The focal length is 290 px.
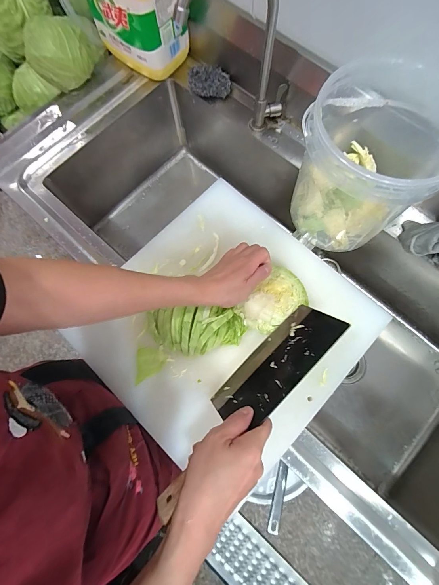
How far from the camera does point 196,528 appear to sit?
263 mm

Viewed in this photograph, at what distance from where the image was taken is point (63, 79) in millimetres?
658

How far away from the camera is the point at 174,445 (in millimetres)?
474

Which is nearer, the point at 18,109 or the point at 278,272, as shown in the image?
the point at 278,272

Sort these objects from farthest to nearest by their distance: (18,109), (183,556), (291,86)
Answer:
(18,109) → (291,86) → (183,556)

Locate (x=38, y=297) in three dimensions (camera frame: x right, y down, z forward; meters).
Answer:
(-0.186, 0.005, 0.305)

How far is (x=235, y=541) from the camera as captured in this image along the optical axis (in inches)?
45.02

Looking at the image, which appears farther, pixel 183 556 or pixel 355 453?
pixel 355 453

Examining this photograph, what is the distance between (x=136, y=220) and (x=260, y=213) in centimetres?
47.5

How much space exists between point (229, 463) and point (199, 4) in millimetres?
850

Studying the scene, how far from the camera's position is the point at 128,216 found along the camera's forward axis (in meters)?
0.911

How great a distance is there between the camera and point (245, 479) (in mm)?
289

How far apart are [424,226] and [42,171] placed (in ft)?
2.703

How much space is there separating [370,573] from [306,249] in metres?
1.375

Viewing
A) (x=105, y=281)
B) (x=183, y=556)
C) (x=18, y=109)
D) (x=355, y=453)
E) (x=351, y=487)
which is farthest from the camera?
(x=18, y=109)

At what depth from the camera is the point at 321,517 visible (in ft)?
3.840

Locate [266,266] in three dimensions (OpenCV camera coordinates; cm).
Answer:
(7.5, -4.1, 45.9)

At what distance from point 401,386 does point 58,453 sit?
1023mm

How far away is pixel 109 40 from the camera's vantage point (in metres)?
0.674

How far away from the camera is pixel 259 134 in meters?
0.671

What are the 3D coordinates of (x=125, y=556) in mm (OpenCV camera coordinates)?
(-120, 339, 379)

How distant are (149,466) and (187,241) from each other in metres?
0.389

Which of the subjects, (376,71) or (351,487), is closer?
(376,71)
